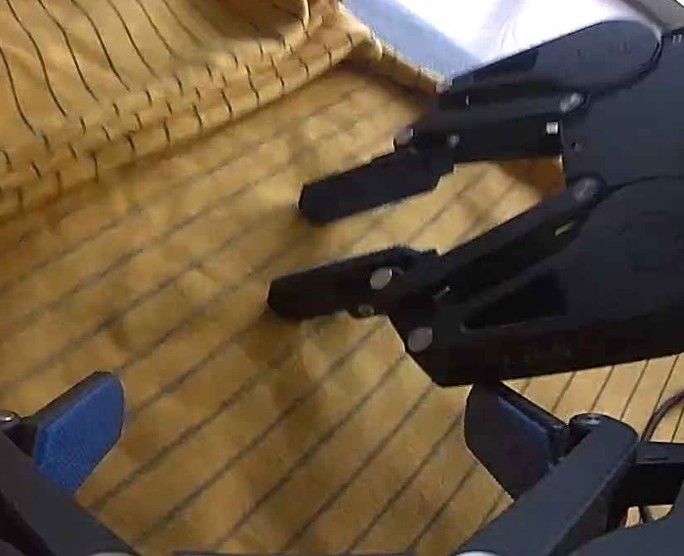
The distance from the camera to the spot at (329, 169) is 25.9 cm.
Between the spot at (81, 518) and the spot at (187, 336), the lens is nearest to the spot at (81, 518).
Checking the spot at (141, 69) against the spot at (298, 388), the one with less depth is the spot at (298, 388).
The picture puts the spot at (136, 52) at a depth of 24.1 cm.
